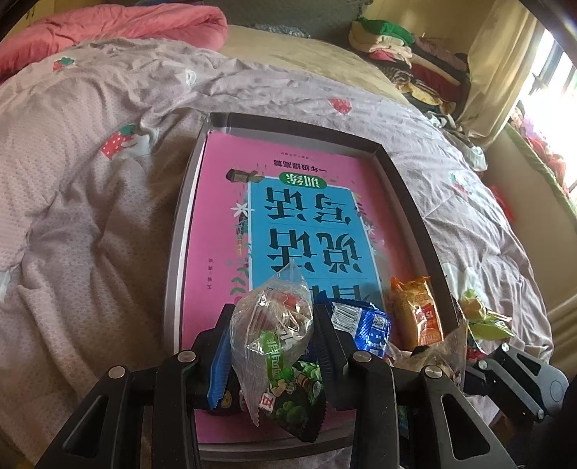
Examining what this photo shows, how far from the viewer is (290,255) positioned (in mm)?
192

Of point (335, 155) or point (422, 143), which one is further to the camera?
point (422, 143)

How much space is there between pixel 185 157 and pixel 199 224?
0.088 metres

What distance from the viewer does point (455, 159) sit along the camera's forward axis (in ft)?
1.600

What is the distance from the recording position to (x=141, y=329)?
126 mm

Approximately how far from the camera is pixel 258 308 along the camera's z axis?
0.101m

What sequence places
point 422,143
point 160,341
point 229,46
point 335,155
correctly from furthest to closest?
1. point 229,46
2. point 422,143
3. point 335,155
4. point 160,341

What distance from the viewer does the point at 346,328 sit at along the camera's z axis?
0.144 metres

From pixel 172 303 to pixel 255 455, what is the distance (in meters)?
0.103

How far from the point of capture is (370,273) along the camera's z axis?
0.203 metres

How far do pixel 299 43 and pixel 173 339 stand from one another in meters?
1.393

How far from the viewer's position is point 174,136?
23.6 centimetres

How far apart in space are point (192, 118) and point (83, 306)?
9.17 inches

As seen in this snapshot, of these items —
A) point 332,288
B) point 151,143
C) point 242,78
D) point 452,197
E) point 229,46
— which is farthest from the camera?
point 229,46

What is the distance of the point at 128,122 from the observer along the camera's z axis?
0.769 ft

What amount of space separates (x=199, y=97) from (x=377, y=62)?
150.8cm

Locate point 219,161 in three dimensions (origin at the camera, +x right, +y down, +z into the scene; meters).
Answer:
(-0.069, -0.075, 0.228)

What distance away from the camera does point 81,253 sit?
146 millimetres

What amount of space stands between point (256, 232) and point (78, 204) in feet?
0.586

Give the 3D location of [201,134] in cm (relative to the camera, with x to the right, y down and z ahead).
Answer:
(-8.5, -10.0, 21.3)

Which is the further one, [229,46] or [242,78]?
[229,46]

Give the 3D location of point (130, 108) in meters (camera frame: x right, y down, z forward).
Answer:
(-0.207, -0.174, 0.236)

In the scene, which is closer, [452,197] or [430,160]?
[452,197]
